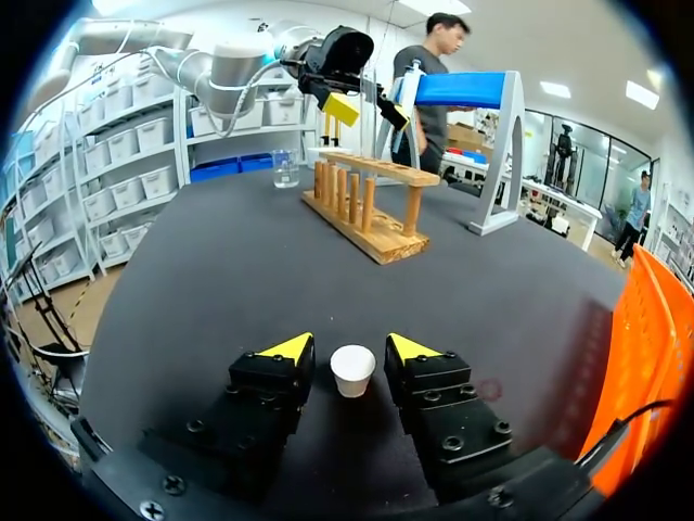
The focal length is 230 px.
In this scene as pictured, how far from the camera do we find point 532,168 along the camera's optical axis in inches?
154.99

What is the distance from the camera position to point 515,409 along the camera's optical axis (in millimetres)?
85

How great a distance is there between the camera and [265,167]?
1.64 metres

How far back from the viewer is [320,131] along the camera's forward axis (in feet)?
5.83

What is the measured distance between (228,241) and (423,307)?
0.24m

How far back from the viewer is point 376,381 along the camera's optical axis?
116 mm

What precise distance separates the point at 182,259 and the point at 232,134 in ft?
5.55

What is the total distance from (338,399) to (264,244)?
0.649 ft

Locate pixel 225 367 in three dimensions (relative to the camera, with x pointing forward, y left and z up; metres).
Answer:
(0.115, 0.080, -0.071)

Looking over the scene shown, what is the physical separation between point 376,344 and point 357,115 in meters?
0.21

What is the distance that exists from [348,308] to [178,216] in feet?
1.28

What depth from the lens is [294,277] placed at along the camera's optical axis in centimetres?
20.1

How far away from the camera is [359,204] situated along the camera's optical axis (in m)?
0.34

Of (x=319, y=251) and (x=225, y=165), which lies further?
(x=225, y=165)

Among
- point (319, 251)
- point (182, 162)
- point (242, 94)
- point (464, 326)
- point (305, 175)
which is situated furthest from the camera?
point (182, 162)

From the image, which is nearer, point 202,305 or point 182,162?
point 202,305

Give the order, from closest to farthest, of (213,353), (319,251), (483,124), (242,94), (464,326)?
(213,353) < (464,326) < (319,251) < (242,94) < (483,124)

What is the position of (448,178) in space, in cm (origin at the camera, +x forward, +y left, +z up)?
(314.8, -147.7, 115.2)

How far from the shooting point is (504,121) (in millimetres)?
232

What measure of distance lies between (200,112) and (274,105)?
1.977 feet

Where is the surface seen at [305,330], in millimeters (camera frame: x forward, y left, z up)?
(149, 32, -52)

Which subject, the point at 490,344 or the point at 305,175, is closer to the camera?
the point at 490,344

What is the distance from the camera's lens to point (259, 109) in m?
1.40
